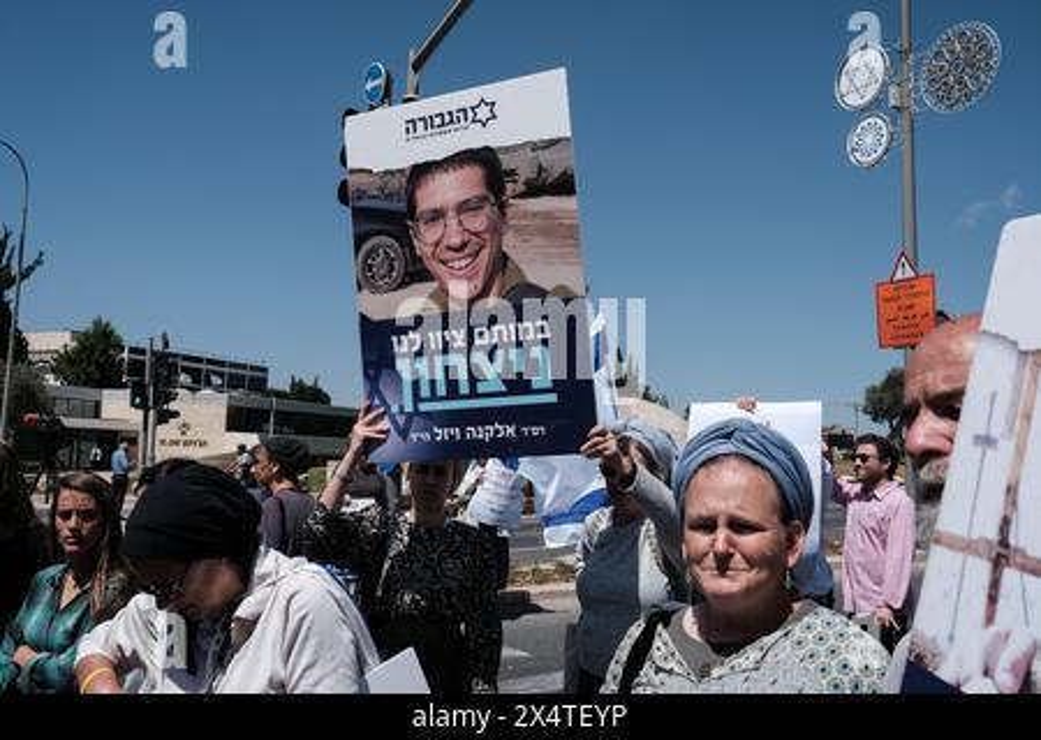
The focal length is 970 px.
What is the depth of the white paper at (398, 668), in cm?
201.9
